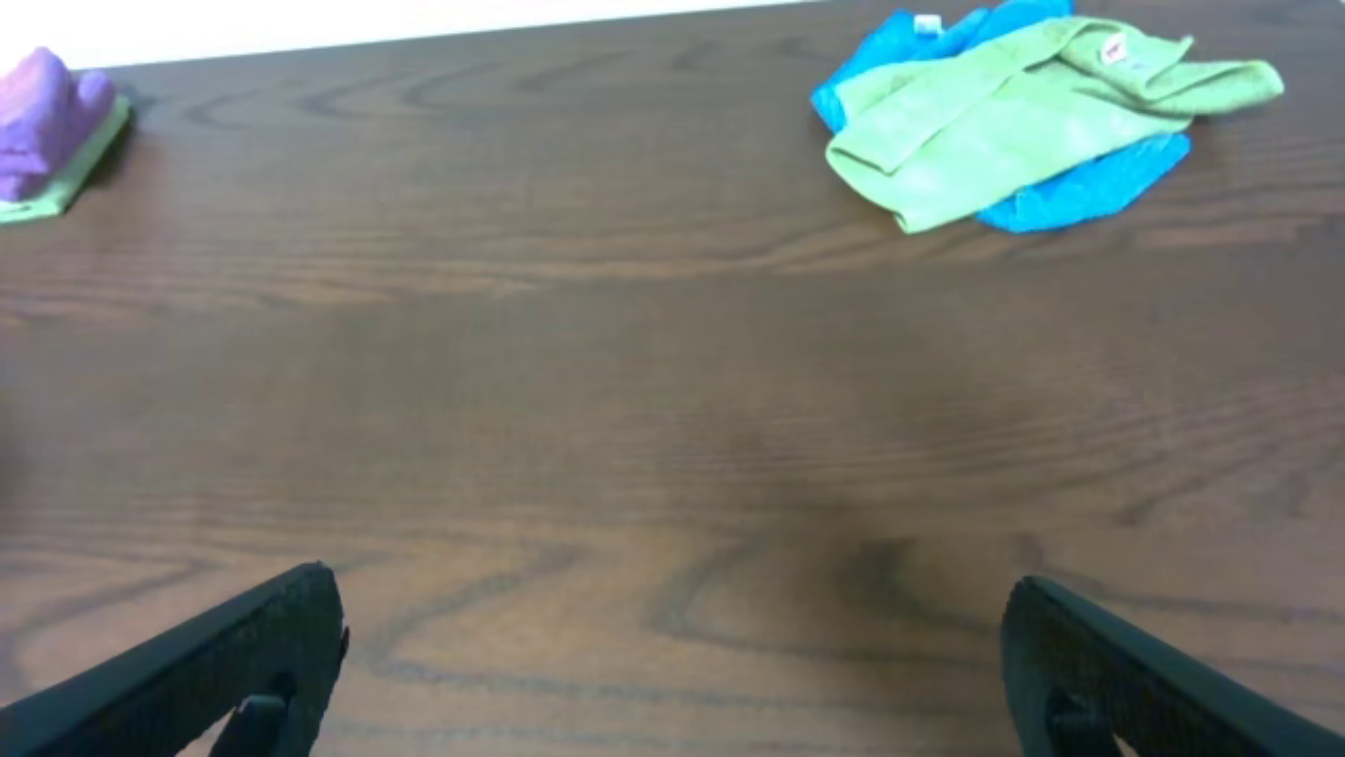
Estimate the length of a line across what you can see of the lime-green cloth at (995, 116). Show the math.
Real size: about 25.5 cm
Edge pixels: (836, 170), (1181, 55)
Size in pixels = sqrt((1181 - 836)^2 + (170 - 55)^2) = 364 px
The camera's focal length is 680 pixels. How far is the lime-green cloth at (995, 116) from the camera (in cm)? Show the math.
Depth = focal length * real size / size in pixels = 680 * 25.5 / 364 = 47.6 cm
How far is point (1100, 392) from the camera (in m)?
0.361
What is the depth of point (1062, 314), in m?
0.394
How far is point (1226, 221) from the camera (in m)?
0.425
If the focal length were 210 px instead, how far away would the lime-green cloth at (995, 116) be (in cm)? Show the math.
Depth = focal length * real size / size in pixels = 210 * 25.5 / 364 = 14.7 cm
